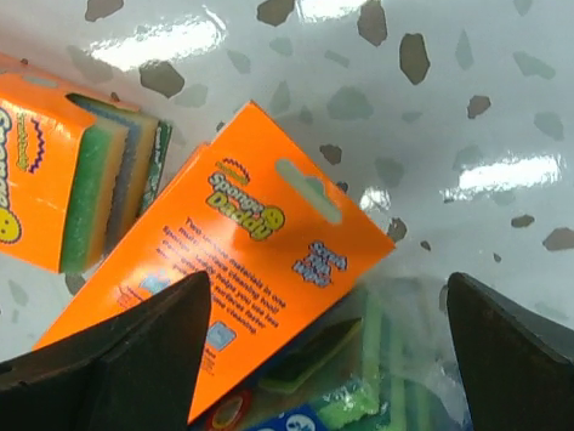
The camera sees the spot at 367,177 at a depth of 0.219 metres.
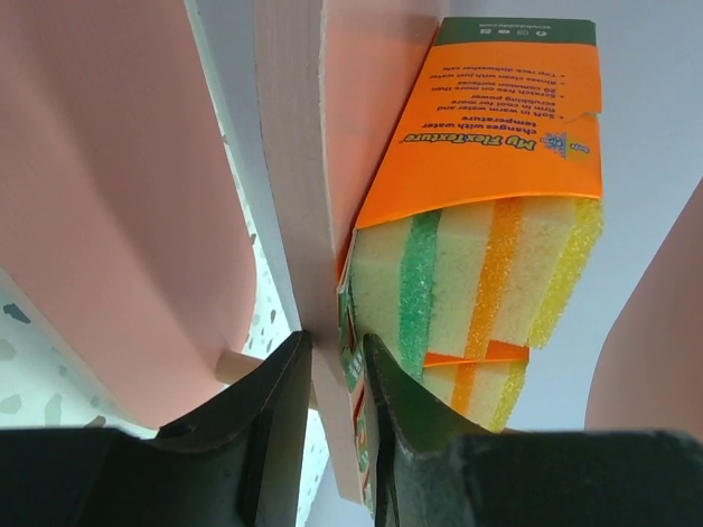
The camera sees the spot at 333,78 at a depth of 0.092 metres.
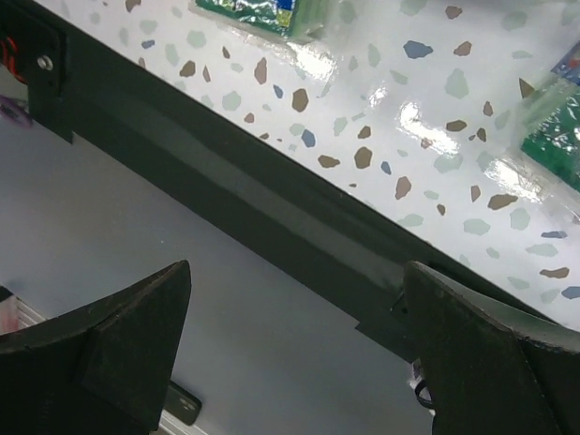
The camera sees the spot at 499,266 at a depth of 0.296 metres.
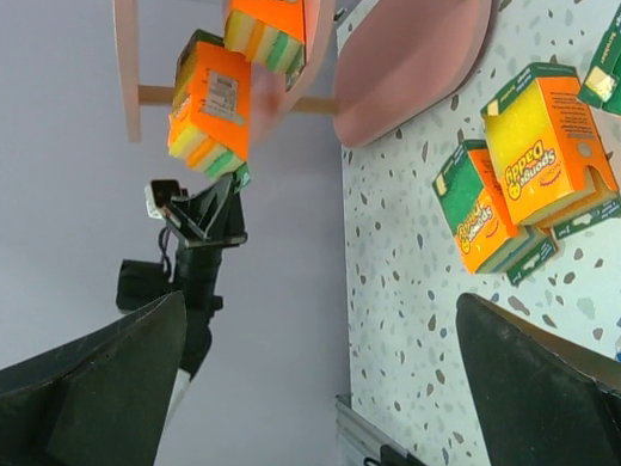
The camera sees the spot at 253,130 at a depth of 0.668 metres.
